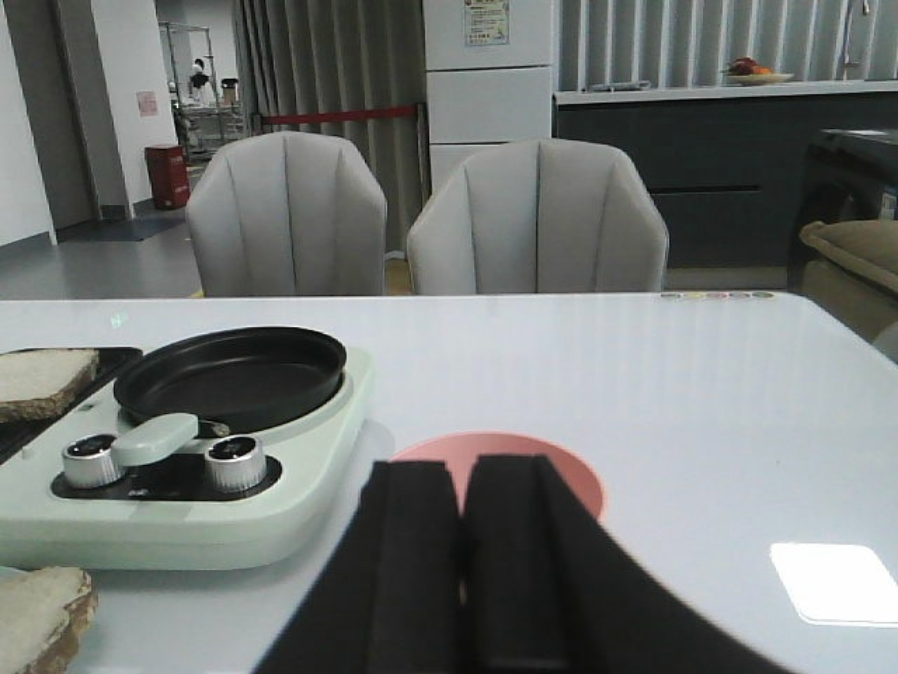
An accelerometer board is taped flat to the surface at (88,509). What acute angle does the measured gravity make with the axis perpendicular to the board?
around 7 deg

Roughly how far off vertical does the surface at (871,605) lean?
around 90 deg

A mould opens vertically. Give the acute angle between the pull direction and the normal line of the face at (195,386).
around 2 deg

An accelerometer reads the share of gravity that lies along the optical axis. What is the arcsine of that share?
around 20 deg

